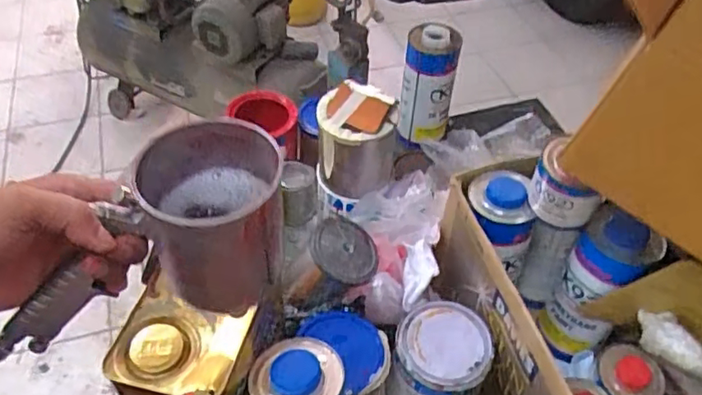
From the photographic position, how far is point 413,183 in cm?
79.3

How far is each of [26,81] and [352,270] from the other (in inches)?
88.74

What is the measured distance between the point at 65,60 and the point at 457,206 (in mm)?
2290

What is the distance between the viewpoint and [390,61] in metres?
1.252

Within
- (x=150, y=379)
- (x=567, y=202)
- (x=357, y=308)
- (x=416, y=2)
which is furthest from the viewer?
(x=416, y=2)

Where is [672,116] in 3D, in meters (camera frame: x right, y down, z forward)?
(0.280, -0.071, 0.523)

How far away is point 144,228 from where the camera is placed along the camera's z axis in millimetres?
396

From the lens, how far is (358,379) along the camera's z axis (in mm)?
625

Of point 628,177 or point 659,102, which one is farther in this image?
point 628,177

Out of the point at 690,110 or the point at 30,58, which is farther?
the point at 30,58

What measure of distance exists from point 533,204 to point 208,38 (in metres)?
1.272

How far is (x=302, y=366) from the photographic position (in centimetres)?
53.0

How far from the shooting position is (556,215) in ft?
2.102

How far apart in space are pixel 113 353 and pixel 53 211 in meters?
0.193

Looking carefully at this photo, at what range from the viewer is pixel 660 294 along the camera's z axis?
63.6 centimetres

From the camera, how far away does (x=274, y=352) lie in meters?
0.542

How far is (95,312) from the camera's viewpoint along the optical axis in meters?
1.586

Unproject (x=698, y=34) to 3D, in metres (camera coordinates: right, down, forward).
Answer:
(0.258, -0.121, 0.447)

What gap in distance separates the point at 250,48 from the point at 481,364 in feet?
4.166

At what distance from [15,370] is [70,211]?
1454mm

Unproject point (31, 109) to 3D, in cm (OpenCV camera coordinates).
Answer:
(-122.0, -33.8, 229.5)

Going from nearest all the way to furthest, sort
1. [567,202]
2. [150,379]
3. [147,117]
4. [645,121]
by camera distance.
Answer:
[150,379] < [645,121] < [567,202] < [147,117]

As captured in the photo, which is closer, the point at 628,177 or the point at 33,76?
the point at 628,177
